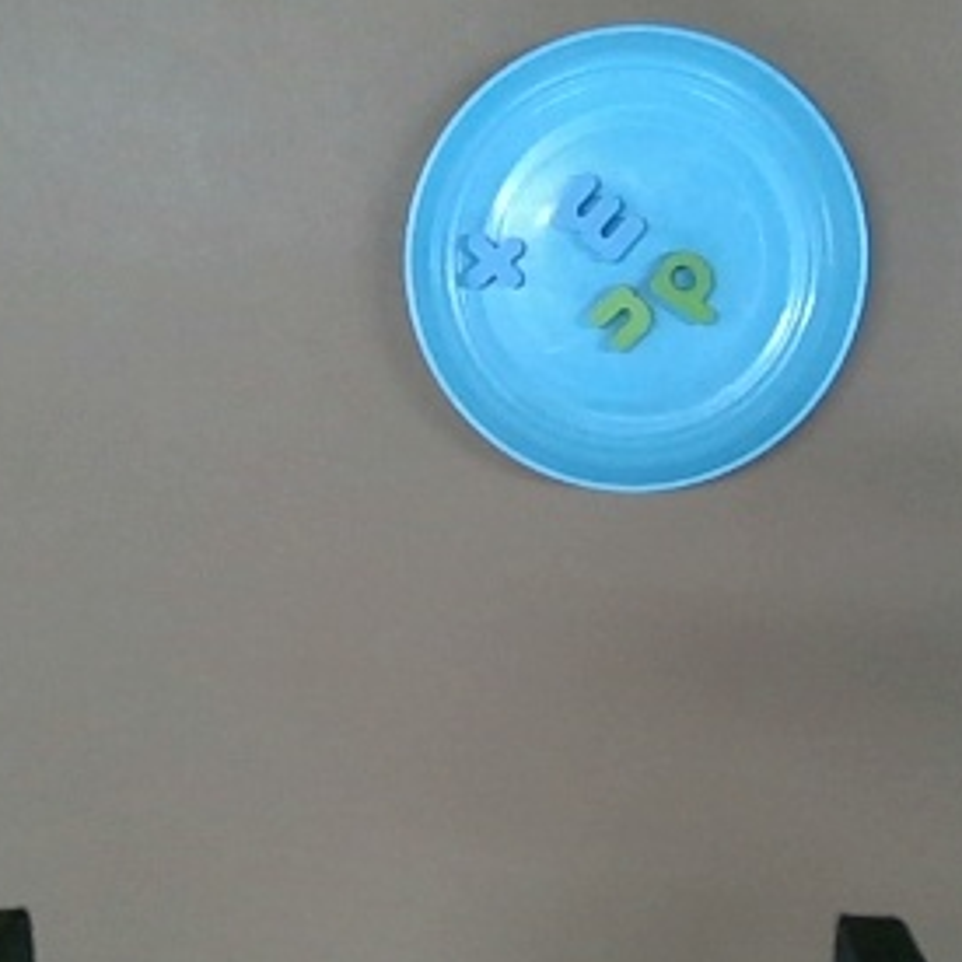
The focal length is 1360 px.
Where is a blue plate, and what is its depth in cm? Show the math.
Position in the image: (634, 229)
Endpoints: (636, 26), (636, 491)
Apparent size = 491 - 26 = 465 px
True size ≈ 20.0 cm
Depth = focal length × true size / apparent size = 1360 × 20.0 / 465 = 58.5 cm
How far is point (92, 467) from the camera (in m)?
0.633
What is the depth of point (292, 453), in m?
0.629
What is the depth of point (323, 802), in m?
0.656
